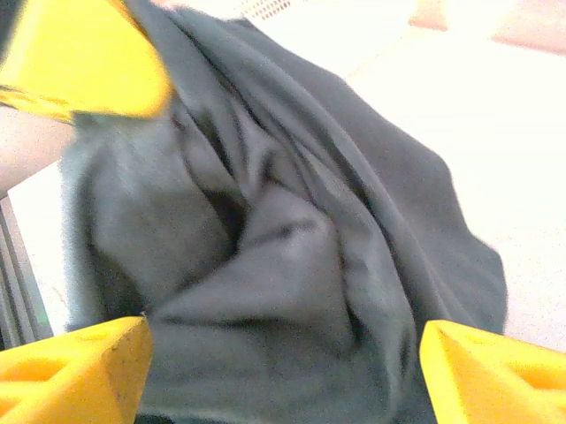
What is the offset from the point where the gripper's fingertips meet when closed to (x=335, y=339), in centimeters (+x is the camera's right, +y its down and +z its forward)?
(1.7, 0.9, 2.3)

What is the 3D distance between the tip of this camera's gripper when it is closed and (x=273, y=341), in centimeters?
2.4

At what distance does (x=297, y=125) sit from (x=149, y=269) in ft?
0.210

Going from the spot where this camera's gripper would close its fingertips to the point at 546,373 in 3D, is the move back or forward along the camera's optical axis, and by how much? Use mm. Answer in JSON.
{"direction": "back", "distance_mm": 24}

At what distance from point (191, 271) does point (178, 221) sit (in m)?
0.019

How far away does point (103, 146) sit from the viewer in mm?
99

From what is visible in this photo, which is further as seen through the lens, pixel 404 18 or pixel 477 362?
pixel 404 18

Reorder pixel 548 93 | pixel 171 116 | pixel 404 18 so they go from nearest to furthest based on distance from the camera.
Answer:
1. pixel 171 116
2. pixel 548 93
3. pixel 404 18

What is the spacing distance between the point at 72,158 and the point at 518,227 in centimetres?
36.2

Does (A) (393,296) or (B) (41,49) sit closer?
(B) (41,49)

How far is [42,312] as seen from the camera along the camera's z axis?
392 millimetres

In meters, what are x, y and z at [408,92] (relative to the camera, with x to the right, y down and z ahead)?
(0.178, -0.169, 0.486)

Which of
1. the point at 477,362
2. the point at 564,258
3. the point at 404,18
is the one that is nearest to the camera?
the point at 477,362

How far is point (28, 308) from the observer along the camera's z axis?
0.400 meters

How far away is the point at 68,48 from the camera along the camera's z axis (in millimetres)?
83

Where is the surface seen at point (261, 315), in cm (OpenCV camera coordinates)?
(-0.6, 3.3, 11.0)

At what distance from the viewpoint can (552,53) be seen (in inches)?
18.38

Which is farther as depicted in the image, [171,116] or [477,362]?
[171,116]

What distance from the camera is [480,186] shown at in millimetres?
361

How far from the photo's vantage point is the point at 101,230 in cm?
10.1

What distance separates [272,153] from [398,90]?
1.496ft

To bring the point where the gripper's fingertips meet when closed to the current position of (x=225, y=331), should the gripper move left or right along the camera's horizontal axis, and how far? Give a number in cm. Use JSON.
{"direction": "left", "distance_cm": 1.9}

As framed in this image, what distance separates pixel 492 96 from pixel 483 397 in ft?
1.567

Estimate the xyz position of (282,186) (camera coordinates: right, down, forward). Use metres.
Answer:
(0.000, -0.008, 0.108)

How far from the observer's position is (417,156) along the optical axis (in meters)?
0.167

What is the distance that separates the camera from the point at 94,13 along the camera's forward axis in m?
0.084

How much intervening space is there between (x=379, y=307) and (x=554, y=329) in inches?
9.74
